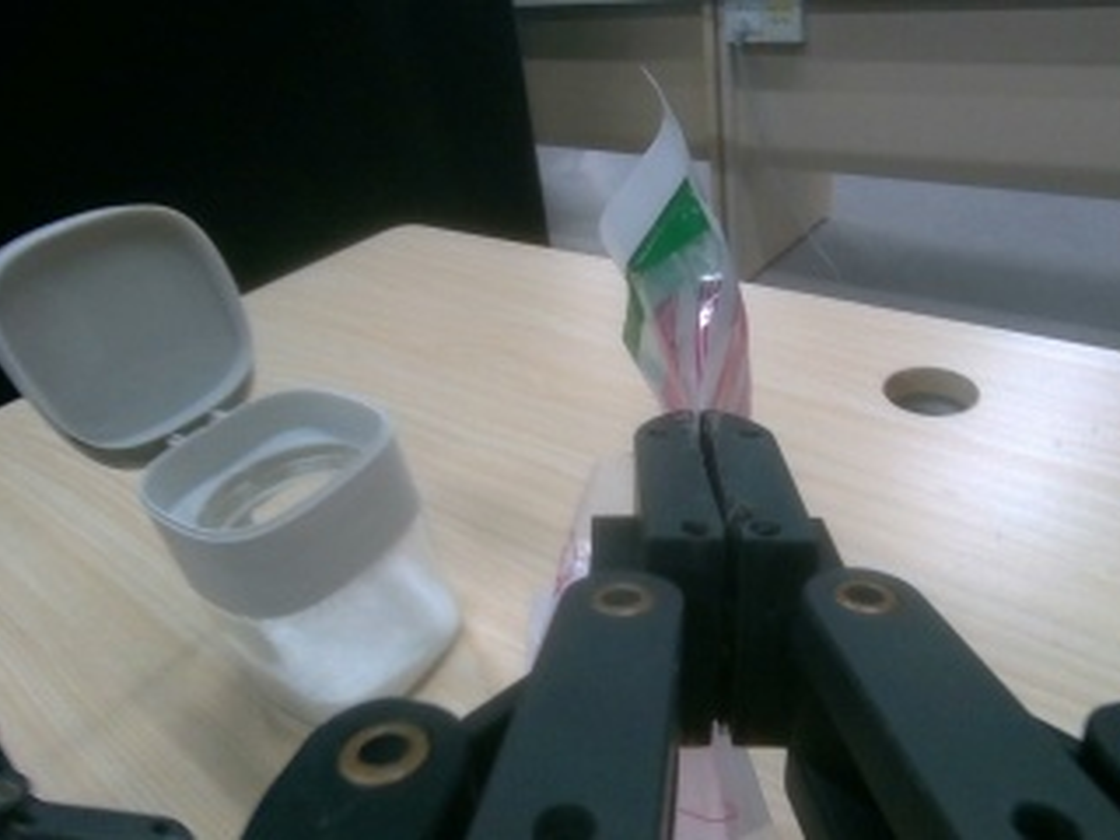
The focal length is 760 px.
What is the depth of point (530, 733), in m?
0.054
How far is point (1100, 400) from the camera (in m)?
0.398
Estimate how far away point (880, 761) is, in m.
0.055
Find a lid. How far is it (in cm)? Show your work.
Position in the image: (113, 327)
Edge pixels: (17, 390), (220, 258)
Apparent size = sqrt((220 - 17)^2 + (390 - 258)^2) = 242 px
True size: about 7.8 cm
Depth = focal length * true size / apparent size = 760 * 7.8 / 242 = 24.5 cm
